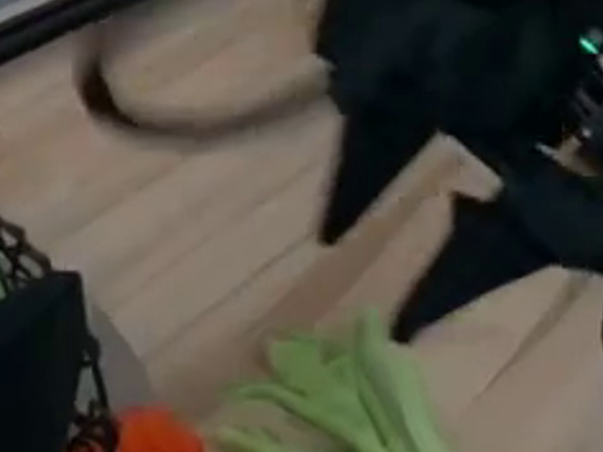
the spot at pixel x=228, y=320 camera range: 0.54 m
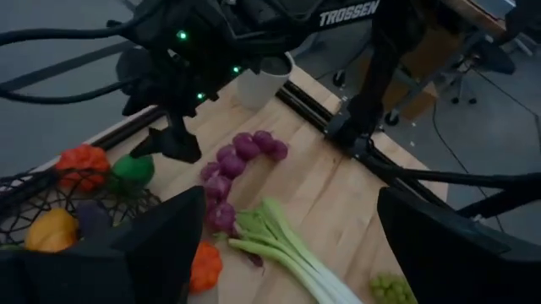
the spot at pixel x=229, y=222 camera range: 0.47 m
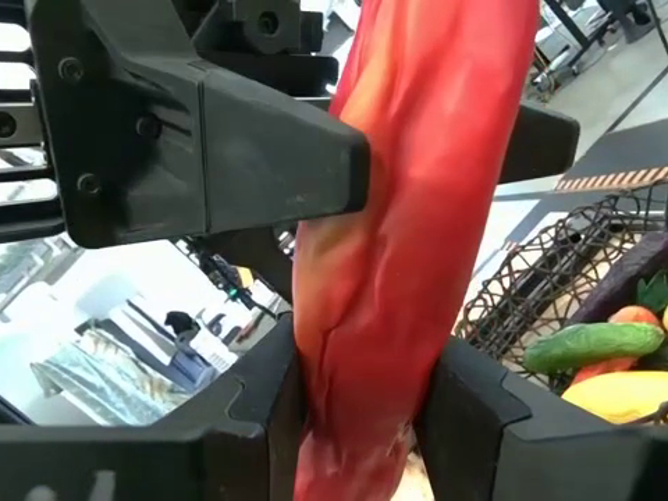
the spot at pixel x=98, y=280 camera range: 4.98 m
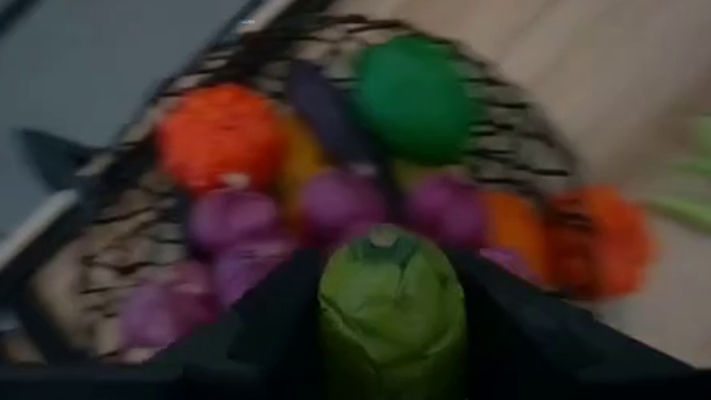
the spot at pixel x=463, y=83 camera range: 0.29 m
